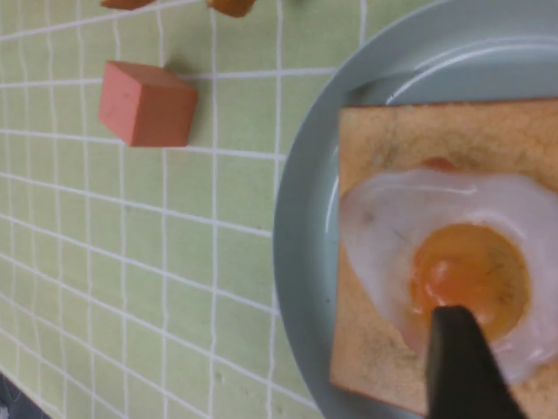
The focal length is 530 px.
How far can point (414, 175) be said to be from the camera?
0.586 ft

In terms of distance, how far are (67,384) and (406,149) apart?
15.79 inches

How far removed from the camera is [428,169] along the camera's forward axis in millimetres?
177

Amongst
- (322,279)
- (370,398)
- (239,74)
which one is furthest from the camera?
(239,74)

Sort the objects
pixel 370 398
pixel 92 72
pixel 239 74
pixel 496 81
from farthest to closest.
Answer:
pixel 92 72
pixel 239 74
pixel 370 398
pixel 496 81

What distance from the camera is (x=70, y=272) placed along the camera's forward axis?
1.455ft

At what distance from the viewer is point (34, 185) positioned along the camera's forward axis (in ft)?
1.560

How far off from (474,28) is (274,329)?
17.6 centimetres

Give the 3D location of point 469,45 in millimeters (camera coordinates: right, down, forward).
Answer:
(67, -58, 185)

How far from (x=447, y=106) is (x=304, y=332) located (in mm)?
122

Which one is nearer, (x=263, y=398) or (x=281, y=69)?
(x=281, y=69)

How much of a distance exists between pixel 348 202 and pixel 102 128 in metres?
0.244

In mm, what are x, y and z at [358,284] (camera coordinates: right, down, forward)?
(32, 30, 210)

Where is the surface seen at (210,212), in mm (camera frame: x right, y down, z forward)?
(-39, 2, 307)

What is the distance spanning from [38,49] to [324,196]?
0.318 metres

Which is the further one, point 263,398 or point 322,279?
point 263,398

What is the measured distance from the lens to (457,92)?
193mm

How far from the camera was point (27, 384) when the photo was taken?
53.0cm

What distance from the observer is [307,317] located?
0.805 feet

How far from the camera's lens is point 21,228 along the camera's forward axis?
504 millimetres

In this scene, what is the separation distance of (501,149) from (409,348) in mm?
76

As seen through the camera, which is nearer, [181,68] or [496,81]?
[496,81]

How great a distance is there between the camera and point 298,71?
0.817ft
